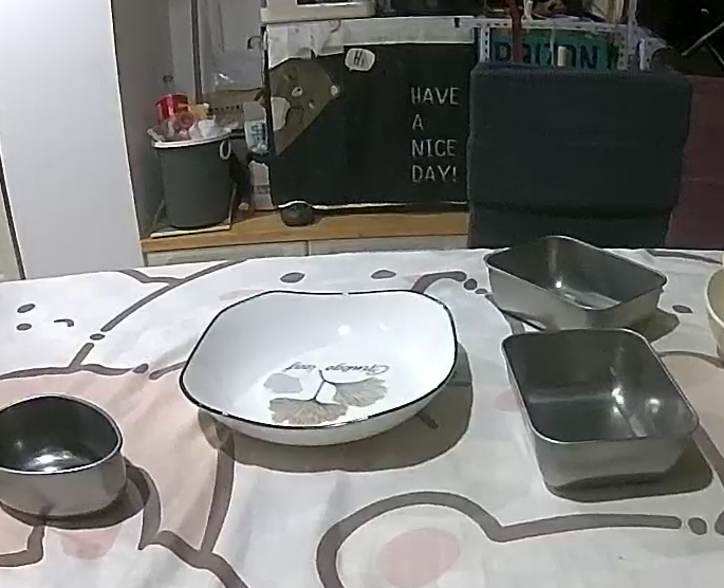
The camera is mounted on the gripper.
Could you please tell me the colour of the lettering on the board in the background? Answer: The lettering on the board is white.
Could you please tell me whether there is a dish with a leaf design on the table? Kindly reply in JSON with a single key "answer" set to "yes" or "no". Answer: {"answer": "yes"}
Where along the depth axis is the cloth-covered table @ (465, 577), counting from the camera? Use m. Answer: The photo places the cloth-covered table @ (465, 577) at a depth of 0.406 metres.
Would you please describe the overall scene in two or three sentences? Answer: A table covered with a patterned cloth holds a decorated dish and several metal containers, with part of another pale dish at the right edge. Behind the table are a dark chair back, a black board with a greeting written on it, and a bin filled with assorted items.
How far is the cloth-covered table @ (465, 577) located from pixel (575, 370)? Use m. Answer: The Euclidean distance from the cloth-covered table @ (465, 577) to pixel (575, 370) measures 0.213 metres.
Find how much deeper pixel (383, 225) is than pixel (541, 405) in this image. Use m. Answer: Along the depth axis, pixel (383, 225) lies beyond pixel (541, 405) by 1.853 metres.
How far from the camera would you say pixel (575, 370) is? Use m. Answer: Pixel (575, 370) is at a depth of 0.566 metres.
